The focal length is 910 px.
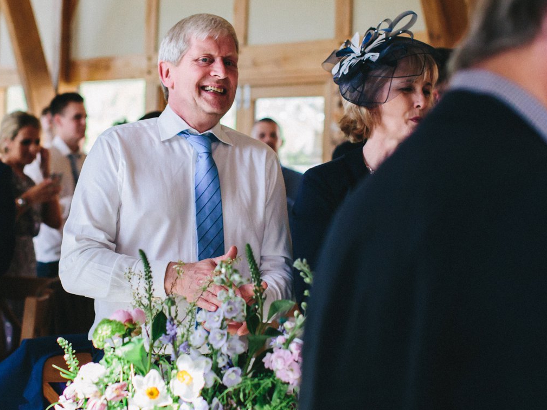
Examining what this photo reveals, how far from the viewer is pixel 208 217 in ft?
8.16

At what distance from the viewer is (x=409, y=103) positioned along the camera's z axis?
2396mm

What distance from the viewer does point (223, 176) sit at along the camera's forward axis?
2.55 m

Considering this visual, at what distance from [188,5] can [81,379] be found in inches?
303

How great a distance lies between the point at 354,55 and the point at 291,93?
5.91 metres

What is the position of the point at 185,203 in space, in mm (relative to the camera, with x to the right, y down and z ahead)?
(-242, -4, 2494)

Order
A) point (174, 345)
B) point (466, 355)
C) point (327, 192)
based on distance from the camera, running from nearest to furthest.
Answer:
point (466, 355), point (174, 345), point (327, 192)

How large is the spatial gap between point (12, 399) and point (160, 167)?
734mm

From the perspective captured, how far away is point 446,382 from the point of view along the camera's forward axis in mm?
937

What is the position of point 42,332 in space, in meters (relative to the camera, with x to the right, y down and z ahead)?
(-0.83, 0.46, 3.26)

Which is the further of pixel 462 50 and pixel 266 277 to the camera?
pixel 266 277

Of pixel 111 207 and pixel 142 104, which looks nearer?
pixel 111 207

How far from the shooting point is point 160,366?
4.93 ft

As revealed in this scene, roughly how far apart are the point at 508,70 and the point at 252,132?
6364mm

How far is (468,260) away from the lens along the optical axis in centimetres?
91

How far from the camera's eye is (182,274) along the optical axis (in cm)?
201

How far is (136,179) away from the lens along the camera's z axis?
245 cm

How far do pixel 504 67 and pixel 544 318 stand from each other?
11.0 inches

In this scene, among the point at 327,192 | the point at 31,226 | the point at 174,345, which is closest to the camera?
the point at 174,345

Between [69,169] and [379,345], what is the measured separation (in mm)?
4603

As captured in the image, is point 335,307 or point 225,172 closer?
point 335,307

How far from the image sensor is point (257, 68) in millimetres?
8399

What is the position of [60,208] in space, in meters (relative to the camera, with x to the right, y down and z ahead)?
(-1.11, 0.02, 4.69)
